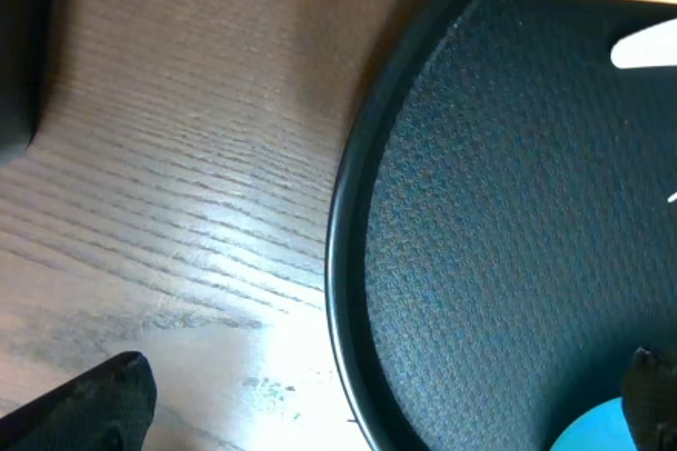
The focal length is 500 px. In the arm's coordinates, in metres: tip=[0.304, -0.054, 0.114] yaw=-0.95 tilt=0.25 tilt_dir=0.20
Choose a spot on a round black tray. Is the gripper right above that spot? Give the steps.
Round black tray: pixel (520, 265)
Where the gripper would land: (359, 218)
Error right in the picture ~ 0.073 m
Error up in the picture ~ -0.025 m
Picture right, in the arm's axes = (cos(yaw), sin(yaw)) = (cos(-0.95), sin(-0.95)) = (0.582, -0.813)
Picture up, in the arm's axes = (-sin(yaw), cos(yaw)) = (0.813, 0.582)
Move = error right * picture right + error up * picture up = 0.073 * (0.582, -0.813) + (-0.025) * (0.813, 0.582) = (0.022, -0.074) m
New position = tip + move = (0.304, -0.054) + (0.022, -0.074) = (0.326, -0.128) m
Distance to move = sqrt(0.022**2 + (-0.074)**2) = 0.077 m
Lined up (within 0.02 m)? 0.077 >= 0.02, so no
